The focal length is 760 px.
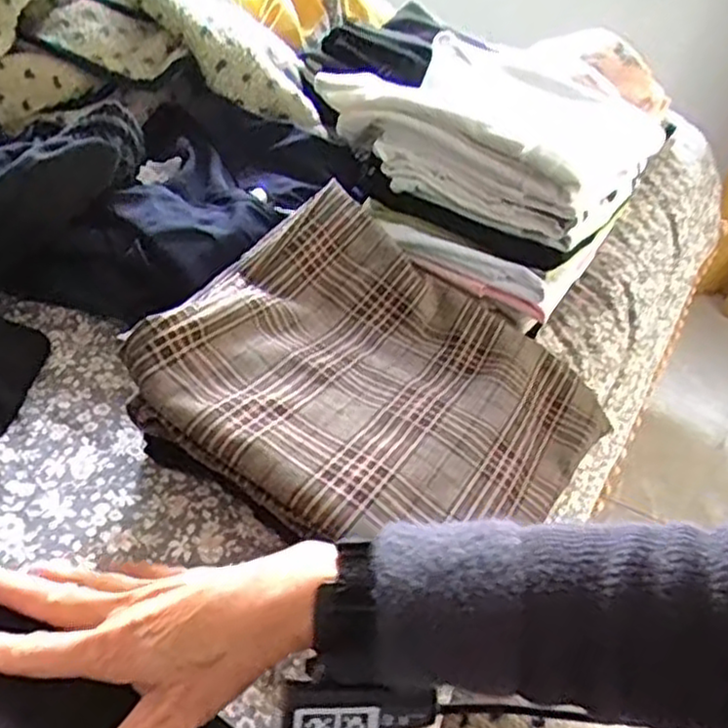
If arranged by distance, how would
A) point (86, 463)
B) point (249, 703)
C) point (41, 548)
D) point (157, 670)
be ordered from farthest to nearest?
point (86, 463) → point (41, 548) → point (249, 703) → point (157, 670)

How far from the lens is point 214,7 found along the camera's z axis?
2.642 ft

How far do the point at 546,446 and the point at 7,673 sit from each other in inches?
14.62

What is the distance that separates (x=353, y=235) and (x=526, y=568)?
14.76 inches

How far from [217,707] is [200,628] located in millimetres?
38

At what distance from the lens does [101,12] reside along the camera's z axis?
2.504 feet

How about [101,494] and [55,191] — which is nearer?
[101,494]

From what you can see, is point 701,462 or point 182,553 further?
point 701,462

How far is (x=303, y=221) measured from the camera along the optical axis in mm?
607

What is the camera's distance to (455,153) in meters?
0.680

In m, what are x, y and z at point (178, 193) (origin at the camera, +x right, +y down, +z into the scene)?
(-0.163, -0.149, 0.663)

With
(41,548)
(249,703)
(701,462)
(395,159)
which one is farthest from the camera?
(701,462)

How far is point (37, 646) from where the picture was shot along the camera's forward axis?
35.6 centimetres

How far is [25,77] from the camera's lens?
0.732 metres

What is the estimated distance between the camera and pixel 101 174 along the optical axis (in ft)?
2.001

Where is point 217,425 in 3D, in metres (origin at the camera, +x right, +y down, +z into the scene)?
(-0.088, 0.037, 0.450)

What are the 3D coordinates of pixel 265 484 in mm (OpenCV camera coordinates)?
(-57, 70, 440)

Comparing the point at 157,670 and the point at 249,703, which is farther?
the point at 249,703

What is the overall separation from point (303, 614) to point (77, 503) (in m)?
0.212

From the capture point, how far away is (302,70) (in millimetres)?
885

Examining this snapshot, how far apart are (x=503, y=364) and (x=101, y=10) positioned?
21.48 inches

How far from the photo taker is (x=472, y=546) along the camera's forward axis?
32.6 cm

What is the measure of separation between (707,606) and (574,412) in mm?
307
